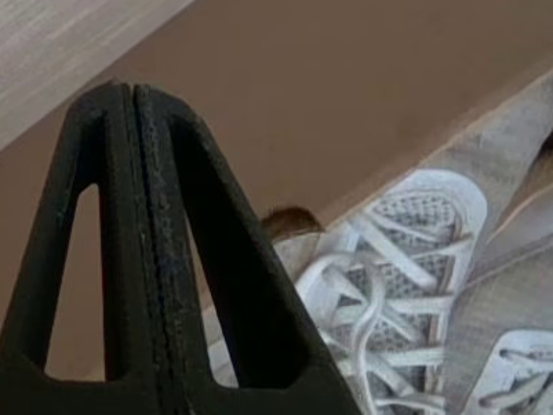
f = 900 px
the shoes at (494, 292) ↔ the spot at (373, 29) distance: 11 cm
